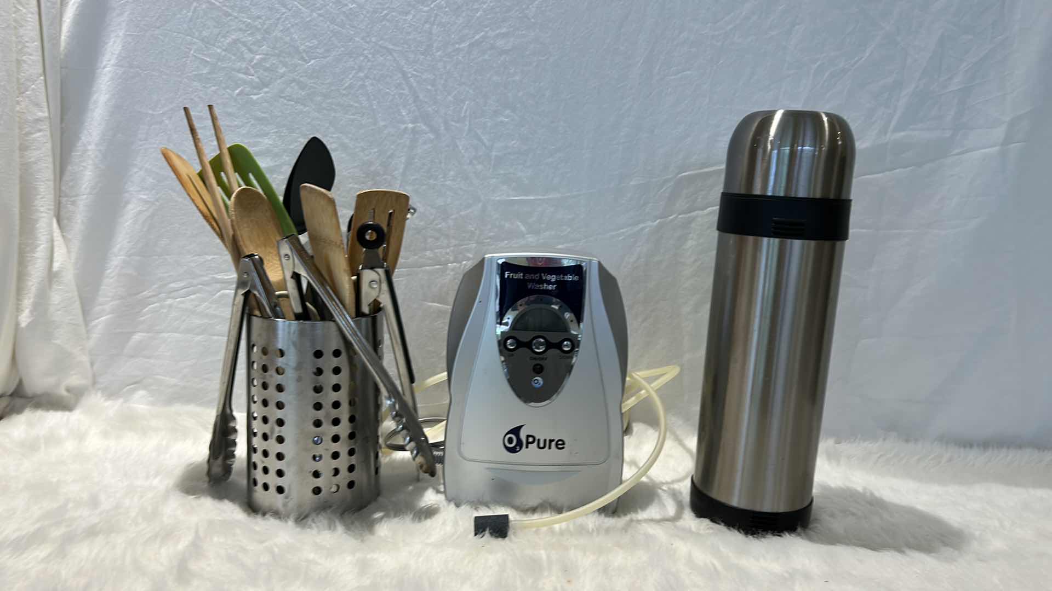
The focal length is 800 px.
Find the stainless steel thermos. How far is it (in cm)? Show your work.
Position in the image: (772, 319)
Edges: (747, 530), (798, 110)
Apparent size = √((798 - 747)² + (530 - 110)²) = 423 px
Real size ≈ 32.7 cm
Distance from the camera = focal length × real size / apparent size = 800 × 32.7 / 423 = 61.8 cm
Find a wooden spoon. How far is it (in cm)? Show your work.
Position in the image: (260, 236)
Edges: (241, 187), (291, 318)
Apparent size = √((291 - 241)² + (318 - 187)²) = 140 px
Real size ≈ 10.6 cm
Distance from the camera = focal length × real size / apparent size = 800 × 10.6 / 140 = 60.6 cm
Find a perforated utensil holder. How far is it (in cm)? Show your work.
Position in the image: (310, 417)
Edges: (308, 323), (315, 510)
Apparent size = √((315 - 308)² + (510 - 323)²) = 187 px
Real size ≈ 14.7 cm
Distance from the camera = focal length × real size / apparent size = 800 × 14.7 / 187 = 62.9 cm
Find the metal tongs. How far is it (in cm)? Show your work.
Position in the image: (355, 337)
Edges: (295, 235), (434, 474)
Apparent size = √((434 - 295)² + (474 - 235)²) = 276 px
Real size ≈ 21.5 cm
Distance from the camera = focal length × real size / apparent size = 800 × 21.5 / 276 = 62.3 cm
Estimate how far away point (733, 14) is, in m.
0.782
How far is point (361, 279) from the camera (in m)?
0.622
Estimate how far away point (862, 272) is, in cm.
81.7
